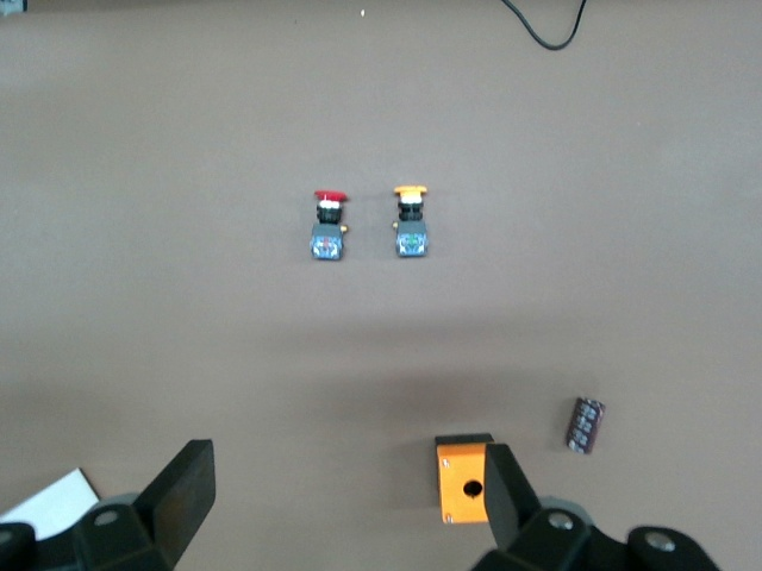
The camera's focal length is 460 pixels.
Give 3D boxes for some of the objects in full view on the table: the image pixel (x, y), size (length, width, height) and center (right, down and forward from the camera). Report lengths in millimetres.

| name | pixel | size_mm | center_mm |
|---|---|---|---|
| dark cylindrical capacitor | [585, 422] | [65, 24, 31] | [246, 168, 554] |

